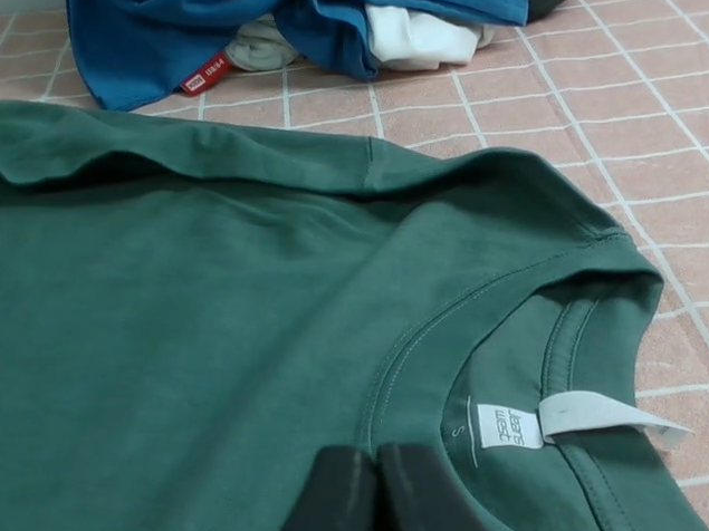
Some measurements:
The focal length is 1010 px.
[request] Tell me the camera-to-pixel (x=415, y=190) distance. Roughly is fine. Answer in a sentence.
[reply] The depth of pixel (x=415, y=190) is 46 cm.
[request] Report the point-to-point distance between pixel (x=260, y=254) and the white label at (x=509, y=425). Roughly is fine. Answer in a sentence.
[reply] Taking depth into account, pixel (x=260, y=254) and the white label at (x=509, y=425) are 15 cm apart.
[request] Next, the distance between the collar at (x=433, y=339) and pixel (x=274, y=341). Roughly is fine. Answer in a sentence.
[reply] The Euclidean distance from the collar at (x=433, y=339) to pixel (x=274, y=341) measures 6 cm.
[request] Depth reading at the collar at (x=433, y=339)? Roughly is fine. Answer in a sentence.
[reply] The estimated depth of the collar at (x=433, y=339) from the camera is 38 cm.
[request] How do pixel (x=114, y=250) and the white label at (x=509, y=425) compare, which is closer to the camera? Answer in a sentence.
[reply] Of the two, pixel (x=114, y=250) and the white label at (x=509, y=425), the one nearest the camera is the white label at (x=509, y=425).
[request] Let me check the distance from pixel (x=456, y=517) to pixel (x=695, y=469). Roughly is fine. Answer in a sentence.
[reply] Pixel (x=456, y=517) and pixel (x=695, y=469) are 25 cm apart.
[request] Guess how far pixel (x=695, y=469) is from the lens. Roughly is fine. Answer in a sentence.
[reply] The distance between the lens and pixel (x=695, y=469) is 32 cm.
